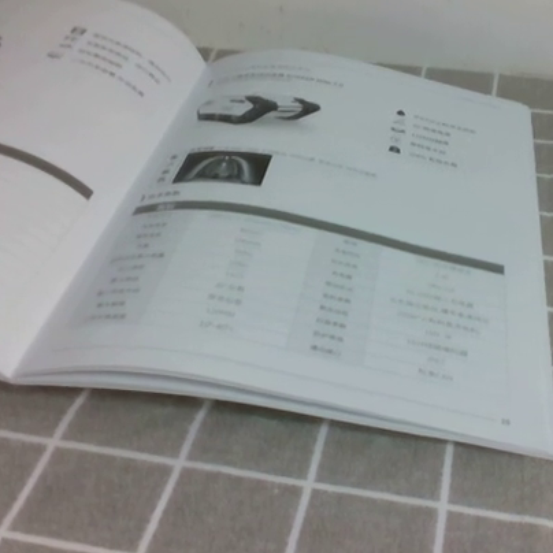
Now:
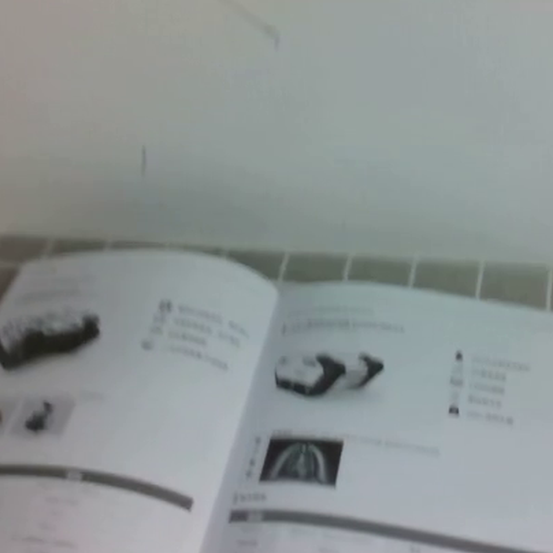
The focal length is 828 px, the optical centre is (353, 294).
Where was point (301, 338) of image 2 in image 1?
[229, 86]
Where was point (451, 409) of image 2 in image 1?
[391, 148]
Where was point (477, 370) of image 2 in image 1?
[419, 125]
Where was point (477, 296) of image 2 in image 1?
[421, 76]
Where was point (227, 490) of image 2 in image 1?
[135, 193]
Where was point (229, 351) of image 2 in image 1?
[146, 82]
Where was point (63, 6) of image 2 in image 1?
out of view
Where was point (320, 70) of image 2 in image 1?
out of view
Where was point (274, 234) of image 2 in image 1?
[205, 6]
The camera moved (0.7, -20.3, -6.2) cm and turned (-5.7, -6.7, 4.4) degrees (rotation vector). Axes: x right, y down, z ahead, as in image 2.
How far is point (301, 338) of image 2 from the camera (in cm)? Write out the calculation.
In image 1: (229, 86)
Lens distortion: small
Corrected for the turn = (229, 86) rotated by (5.7, 6.7, -4.4) degrees = (305, 6)
Disparity in y = 6 - 338 = -332 px
Pixels from centre = 6 - 294 = -288 px
Depth = (focal length * move down - pixels from centre * move ahead) / disparity = (828 * (-20.3) - (-288) * (-6.2)) / (-332) = (-16808.4 - 1785.6) / (-332) = -18594 / (-332) = 56.0 cm
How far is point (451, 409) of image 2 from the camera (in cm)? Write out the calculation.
In image 1: (391, 148)
Lens distortion: small
Corrected for the turn = (391, 148) rotated by (5.7, 6.7, -4.4) degrees = (476, 53)
Disparity in y = 53 - 409 = -356 px
Pixels from centre = 53 - 294 = -241 px
Depth = (focal length * move down - pixels from centre * move ahead) / disparity = (828 * (-20.3) - (-241) * (-6.2)) / (-356) = (-16808.4 - 1494.2) / (-356) = -18302.6 / (-356) = 51.4 cm
